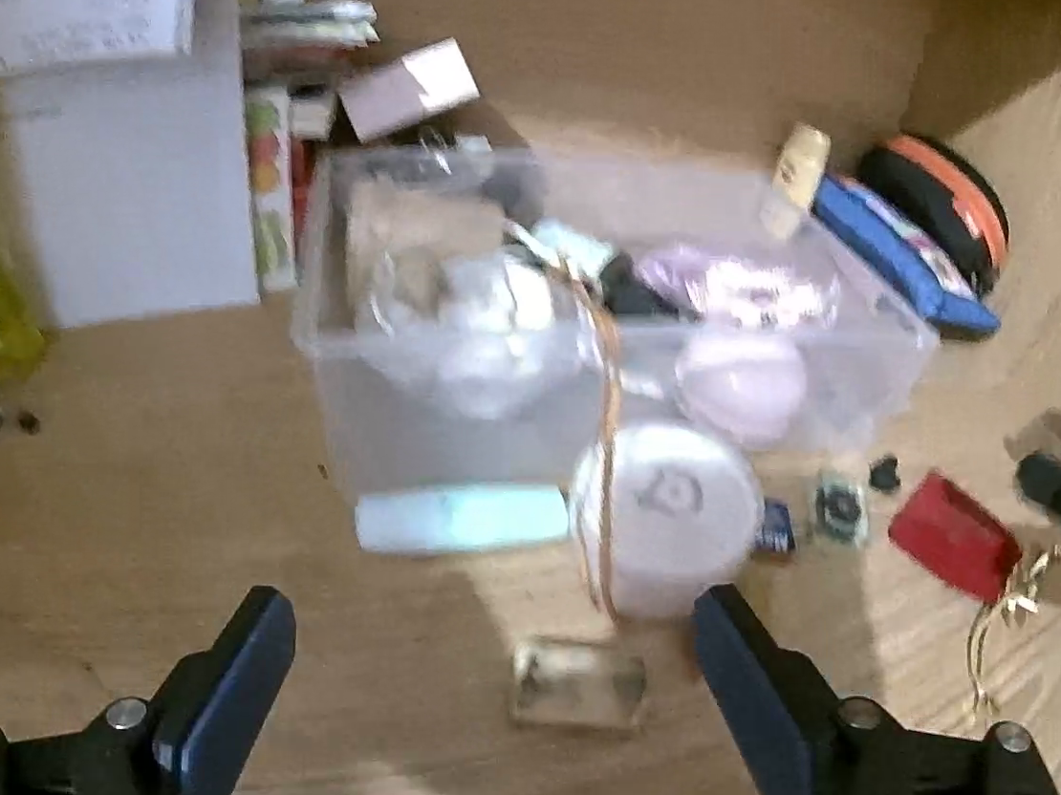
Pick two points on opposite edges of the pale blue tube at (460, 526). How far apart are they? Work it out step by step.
Physical size ≈ 2.2 cm
Edges: (459, 485), (462, 552)
Apparent size = √((462 − 459)² + (552 − 485)²) = 67 px
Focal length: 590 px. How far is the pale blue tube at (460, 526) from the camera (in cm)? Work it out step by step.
Depth = focal length × physical size ÷ apparent size = 590 × 2.2 ÷ 67 = 19.4 cm
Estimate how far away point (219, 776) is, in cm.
6.7
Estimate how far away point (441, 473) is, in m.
0.20
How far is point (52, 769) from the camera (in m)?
0.05
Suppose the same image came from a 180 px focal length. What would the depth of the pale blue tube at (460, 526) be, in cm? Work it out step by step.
Depth = focal length × physical size ÷ apparent size = 180 × 2.2 ÷ 67 = 5.9 cm
